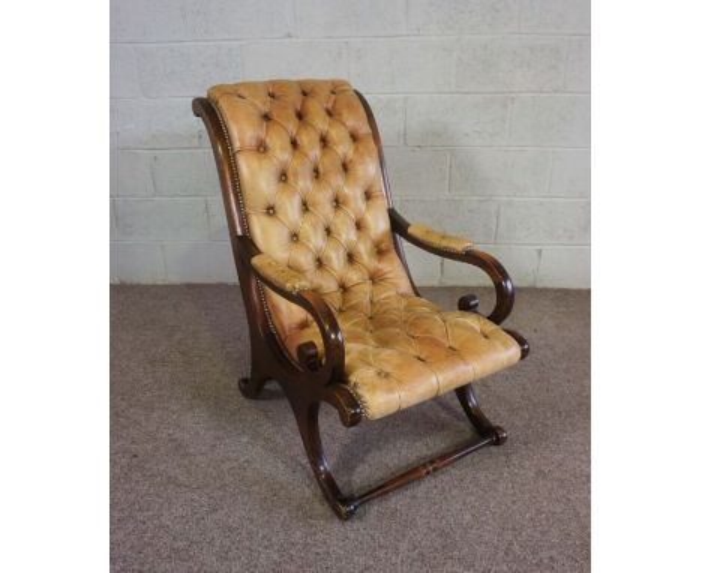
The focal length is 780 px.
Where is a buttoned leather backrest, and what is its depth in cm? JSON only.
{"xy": [311, 191], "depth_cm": 204.9}
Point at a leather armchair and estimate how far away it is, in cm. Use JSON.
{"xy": [344, 272], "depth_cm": 208.8}
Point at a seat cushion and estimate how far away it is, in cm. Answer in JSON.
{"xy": [411, 350], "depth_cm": 179.9}
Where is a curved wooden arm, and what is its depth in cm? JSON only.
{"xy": [317, 315], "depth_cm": 165.6}
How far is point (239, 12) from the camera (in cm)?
254.7
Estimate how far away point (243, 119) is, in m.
1.937
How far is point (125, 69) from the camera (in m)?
2.657
